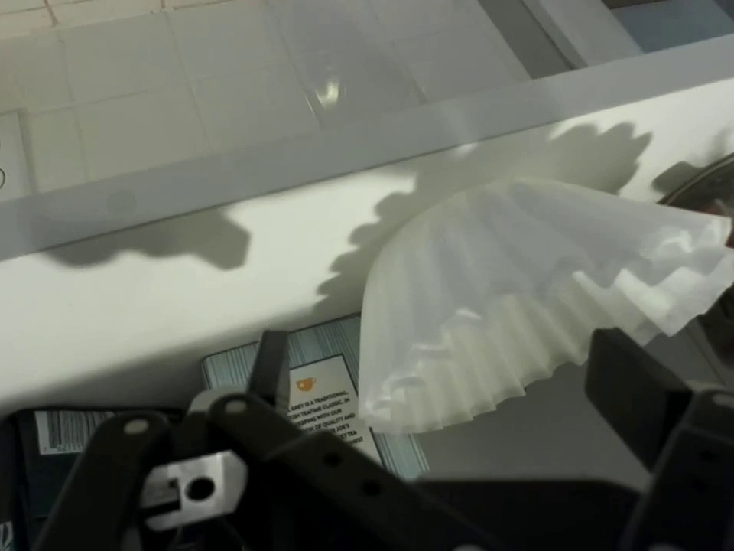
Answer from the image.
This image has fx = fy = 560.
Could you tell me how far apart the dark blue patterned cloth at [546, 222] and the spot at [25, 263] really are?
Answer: dark blue patterned cloth not visible
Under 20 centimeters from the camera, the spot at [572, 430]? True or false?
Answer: false
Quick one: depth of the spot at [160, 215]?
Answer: roughly 15.5 centimeters
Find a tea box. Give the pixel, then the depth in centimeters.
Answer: [331, 394], 25.2 centimeters
